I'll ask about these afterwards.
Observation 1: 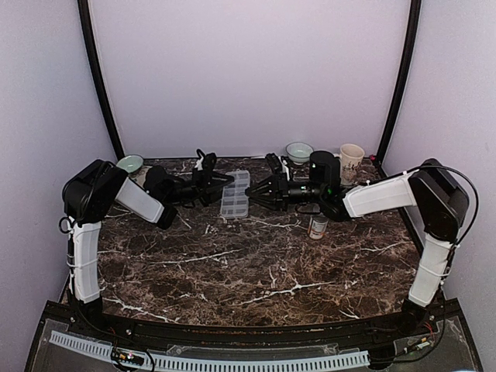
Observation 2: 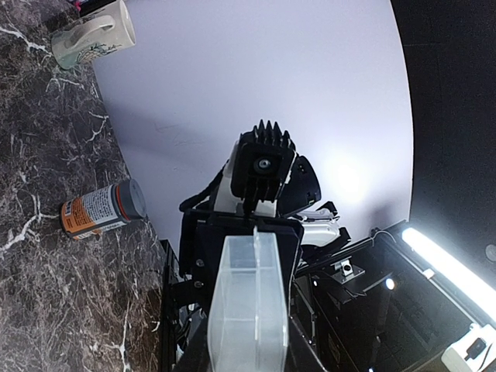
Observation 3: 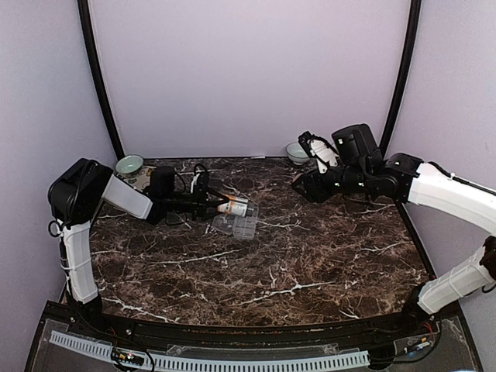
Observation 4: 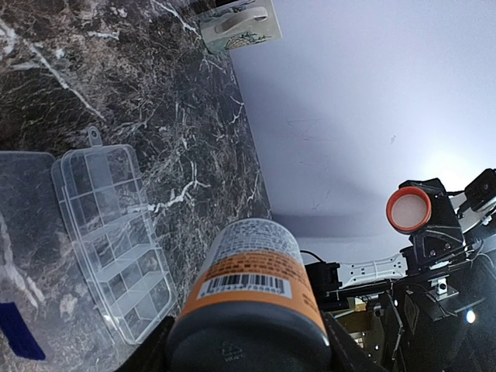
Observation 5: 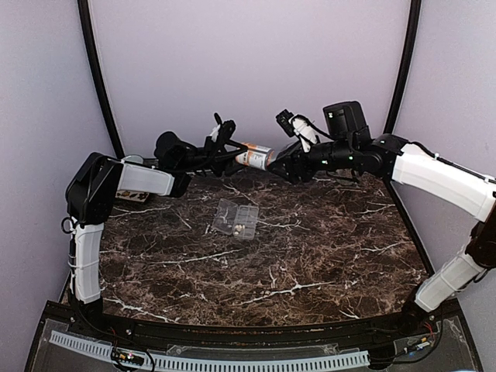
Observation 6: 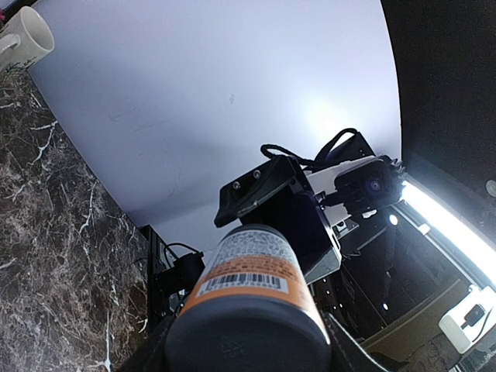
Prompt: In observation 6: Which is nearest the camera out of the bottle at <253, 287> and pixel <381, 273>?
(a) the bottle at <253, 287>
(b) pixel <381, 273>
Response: a

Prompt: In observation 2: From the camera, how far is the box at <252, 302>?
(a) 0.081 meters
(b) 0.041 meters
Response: a

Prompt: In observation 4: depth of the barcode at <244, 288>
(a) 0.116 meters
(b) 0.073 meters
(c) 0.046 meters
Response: b

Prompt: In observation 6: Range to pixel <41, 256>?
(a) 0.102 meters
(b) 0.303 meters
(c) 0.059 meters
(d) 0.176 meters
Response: b

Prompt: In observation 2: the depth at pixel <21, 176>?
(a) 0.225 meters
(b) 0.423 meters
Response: a

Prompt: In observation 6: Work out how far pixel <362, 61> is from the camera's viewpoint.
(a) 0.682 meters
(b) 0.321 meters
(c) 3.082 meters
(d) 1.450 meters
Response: a

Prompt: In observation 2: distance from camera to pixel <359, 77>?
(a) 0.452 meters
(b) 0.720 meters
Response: b

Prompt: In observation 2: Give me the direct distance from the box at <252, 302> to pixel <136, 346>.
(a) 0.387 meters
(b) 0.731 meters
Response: a

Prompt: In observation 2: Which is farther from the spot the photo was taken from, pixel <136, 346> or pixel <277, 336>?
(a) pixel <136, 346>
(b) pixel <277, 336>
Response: a

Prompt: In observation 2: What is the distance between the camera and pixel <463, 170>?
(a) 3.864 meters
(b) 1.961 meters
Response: b

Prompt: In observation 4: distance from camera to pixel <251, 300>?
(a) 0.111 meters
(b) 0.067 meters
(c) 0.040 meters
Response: b

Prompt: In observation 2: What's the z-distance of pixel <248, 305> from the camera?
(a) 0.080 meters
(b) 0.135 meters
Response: a

